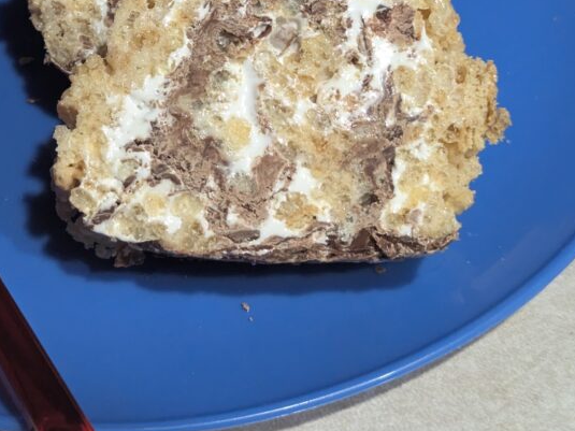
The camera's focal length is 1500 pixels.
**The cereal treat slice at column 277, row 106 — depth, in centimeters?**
Estimated at 25.3 centimeters.

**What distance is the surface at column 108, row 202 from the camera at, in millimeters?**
It's 251 millimeters away.

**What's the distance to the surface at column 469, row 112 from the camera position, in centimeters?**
It's roughly 25.8 centimeters from the lens.

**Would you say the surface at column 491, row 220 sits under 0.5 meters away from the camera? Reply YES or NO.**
YES.

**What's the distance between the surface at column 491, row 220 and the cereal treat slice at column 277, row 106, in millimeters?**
I'd say 54 millimeters.

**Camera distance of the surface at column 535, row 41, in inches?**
Maybe 11.9 inches.

